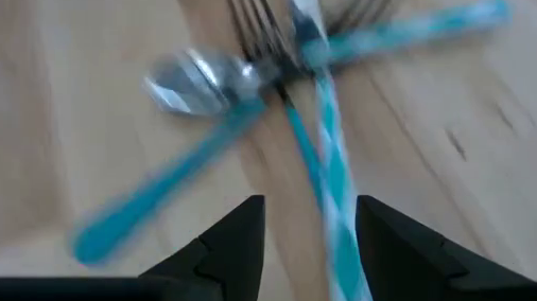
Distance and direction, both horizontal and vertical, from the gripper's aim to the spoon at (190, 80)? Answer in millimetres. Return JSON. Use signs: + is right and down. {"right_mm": -54, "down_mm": -29}
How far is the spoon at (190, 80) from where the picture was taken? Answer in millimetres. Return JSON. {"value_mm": 167}
